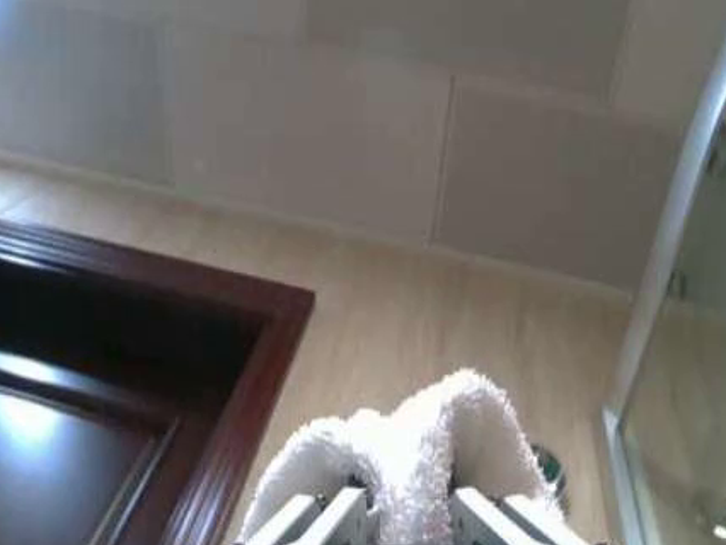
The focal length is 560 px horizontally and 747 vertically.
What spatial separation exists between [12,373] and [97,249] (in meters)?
0.222

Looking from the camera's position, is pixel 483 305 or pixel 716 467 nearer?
pixel 716 467

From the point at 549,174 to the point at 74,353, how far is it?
36.95 inches

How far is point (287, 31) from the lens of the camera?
3.540 feet

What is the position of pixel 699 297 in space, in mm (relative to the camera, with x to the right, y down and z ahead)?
(424, 23, 686)

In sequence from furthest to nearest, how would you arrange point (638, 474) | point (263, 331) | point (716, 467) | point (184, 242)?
point (184, 242) → point (263, 331) → point (638, 474) → point (716, 467)

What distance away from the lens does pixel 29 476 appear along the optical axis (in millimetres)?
856

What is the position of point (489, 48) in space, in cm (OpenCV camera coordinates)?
(22.9, -30.3, 100.8)

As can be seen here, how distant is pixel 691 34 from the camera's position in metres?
0.918

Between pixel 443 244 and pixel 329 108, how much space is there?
0.315 meters

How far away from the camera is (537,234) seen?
110.9cm

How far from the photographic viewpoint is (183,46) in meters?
1.135

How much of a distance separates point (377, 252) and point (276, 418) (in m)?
0.425

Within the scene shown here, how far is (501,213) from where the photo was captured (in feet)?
3.654

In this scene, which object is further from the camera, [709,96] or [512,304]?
[512,304]

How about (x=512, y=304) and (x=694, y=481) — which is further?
(x=512, y=304)

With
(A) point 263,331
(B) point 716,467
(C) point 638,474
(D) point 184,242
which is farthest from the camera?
(D) point 184,242

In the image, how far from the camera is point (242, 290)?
1018 millimetres

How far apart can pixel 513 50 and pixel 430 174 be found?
23.7cm

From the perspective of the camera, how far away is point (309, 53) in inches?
42.80

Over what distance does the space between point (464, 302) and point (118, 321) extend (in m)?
0.658

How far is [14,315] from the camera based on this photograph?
1.076 m

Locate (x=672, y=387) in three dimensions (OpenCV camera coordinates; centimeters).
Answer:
(42.0, 11.7, 73.8)
